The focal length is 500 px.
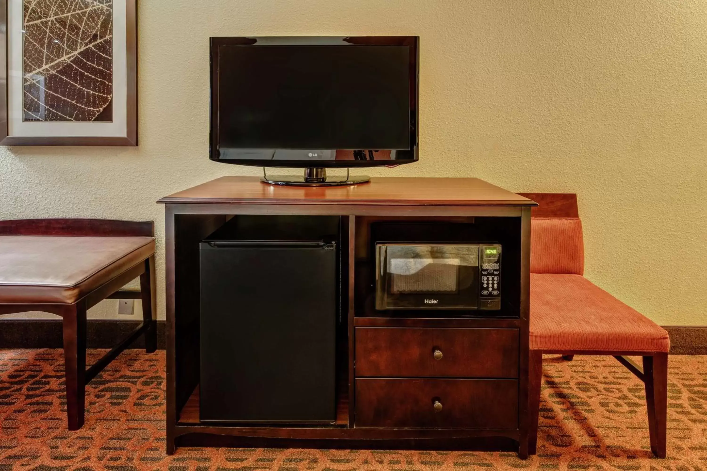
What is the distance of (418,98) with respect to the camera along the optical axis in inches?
68.6

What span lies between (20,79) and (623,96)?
7.76ft

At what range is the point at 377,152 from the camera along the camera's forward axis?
1.72 metres

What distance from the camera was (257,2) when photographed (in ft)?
6.39

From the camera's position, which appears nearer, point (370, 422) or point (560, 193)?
point (370, 422)

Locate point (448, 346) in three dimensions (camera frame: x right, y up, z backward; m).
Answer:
(0.27, -0.31, -1.42)

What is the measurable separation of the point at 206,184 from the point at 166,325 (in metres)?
0.47

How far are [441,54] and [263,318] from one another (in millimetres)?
1246

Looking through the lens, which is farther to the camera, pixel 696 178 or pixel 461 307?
pixel 696 178

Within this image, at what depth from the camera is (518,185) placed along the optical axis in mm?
2020

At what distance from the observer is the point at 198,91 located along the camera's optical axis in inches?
78.2

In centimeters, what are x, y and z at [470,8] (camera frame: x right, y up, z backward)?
(45, 88, -193)

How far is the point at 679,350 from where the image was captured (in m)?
2.12

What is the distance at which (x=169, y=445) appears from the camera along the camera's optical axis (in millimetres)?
1422

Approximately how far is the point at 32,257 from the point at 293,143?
0.92 meters

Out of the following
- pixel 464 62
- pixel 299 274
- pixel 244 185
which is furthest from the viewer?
pixel 464 62

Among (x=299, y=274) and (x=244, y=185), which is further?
(x=244, y=185)

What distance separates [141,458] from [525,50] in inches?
75.8

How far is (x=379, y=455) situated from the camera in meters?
1.45

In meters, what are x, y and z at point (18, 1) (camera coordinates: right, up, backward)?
(-1.30, 0.91, -1.93)

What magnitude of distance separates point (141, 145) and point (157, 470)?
1254 mm

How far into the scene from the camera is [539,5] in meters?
1.92

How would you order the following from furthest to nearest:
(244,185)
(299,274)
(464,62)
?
1. (464,62)
2. (244,185)
3. (299,274)
